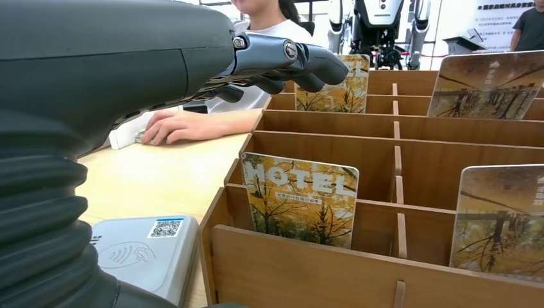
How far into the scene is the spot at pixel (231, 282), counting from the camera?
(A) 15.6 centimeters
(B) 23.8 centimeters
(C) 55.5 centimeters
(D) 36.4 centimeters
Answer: A
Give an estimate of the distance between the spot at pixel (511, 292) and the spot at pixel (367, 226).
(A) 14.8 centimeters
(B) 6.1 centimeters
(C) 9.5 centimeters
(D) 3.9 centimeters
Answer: B
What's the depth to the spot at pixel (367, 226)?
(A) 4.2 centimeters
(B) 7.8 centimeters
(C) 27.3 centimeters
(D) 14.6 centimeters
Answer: D
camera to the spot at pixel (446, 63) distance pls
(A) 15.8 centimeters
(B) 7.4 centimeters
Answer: A
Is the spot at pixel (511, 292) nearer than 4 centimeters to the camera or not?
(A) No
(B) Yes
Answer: A
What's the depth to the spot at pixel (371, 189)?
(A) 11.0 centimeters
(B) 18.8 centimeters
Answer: B
